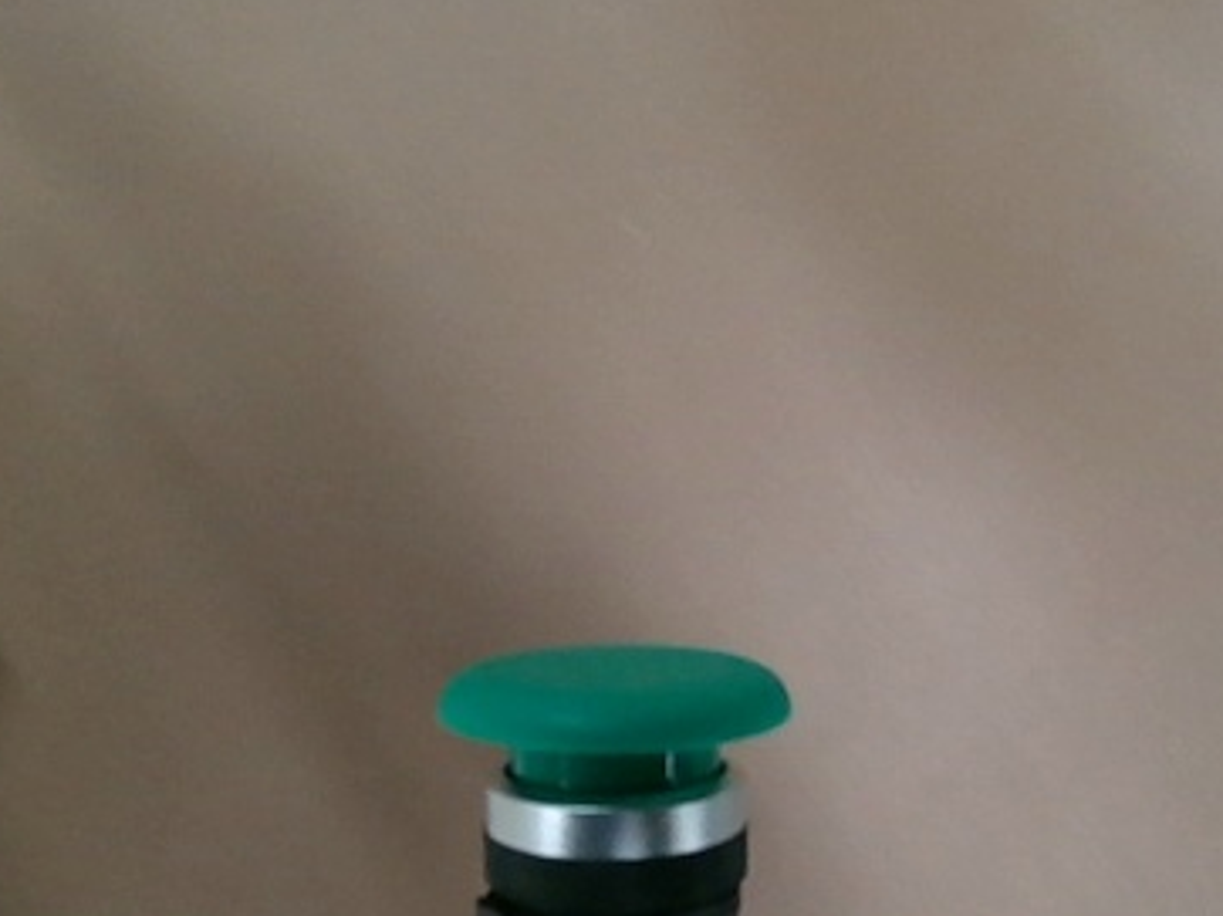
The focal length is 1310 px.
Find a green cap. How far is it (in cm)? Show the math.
Position in the image: (596, 721)
Edge pixels: (444, 723), (778, 723)
Span in pixels = 778 - 444 = 334 px
Actual span ≈ 3.7 cm
Depth = focal length · actual span / span in pixels = 1310 · 3.7 / 334 = 14.5 cm
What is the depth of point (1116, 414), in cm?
39.5
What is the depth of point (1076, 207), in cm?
39.5
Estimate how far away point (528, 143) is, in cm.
39.8
